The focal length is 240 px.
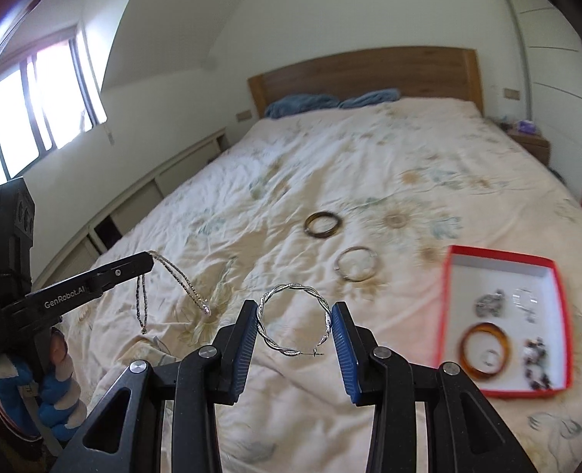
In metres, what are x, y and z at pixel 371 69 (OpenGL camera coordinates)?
(0.575, 1.229, -1.345)

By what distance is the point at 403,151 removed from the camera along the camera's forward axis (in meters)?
0.695

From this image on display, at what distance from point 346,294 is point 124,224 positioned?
1588 mm

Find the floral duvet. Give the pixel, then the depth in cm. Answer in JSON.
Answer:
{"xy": [328, 176], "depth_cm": 65.3}

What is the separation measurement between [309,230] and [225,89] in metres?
2.069

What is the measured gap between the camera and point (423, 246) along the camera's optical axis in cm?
35.2

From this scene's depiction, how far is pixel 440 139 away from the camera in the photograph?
2.448 ft

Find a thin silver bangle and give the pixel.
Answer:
(356,268)

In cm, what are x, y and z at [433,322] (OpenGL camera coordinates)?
(18.3, -10.8, -25.0)

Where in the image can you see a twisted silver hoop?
(294, 319)

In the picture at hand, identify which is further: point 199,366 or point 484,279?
point 484,279

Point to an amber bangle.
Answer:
[485,349]

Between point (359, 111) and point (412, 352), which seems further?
point (359, 111)

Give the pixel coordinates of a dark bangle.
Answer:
(322,224)

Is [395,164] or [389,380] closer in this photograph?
[389,380]

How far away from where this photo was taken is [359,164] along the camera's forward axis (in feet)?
2.234

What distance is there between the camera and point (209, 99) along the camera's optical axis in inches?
76.74

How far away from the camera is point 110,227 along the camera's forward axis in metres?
1.238

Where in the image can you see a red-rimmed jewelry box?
(558, 330)

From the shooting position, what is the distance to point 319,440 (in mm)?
179

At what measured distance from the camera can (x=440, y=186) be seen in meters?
0.473

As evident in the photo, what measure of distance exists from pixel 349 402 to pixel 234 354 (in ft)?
0.691

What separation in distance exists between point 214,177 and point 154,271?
0.631 metres
